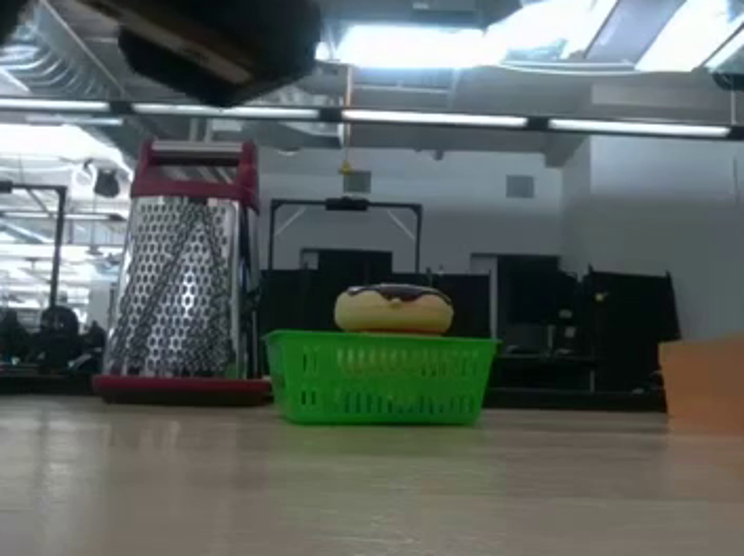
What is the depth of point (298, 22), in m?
0.14
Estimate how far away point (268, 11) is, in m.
0.14
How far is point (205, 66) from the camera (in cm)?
19.0
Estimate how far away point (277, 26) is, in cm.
14.2
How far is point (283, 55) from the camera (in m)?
0.14
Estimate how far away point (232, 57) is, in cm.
16.5
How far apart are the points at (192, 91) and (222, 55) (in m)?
0.03
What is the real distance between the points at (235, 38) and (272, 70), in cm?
2.6
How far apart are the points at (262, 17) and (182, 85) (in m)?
0.06
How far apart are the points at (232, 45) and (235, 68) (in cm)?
2.8
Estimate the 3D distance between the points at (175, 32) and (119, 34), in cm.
3.0
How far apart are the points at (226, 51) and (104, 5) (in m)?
0.03
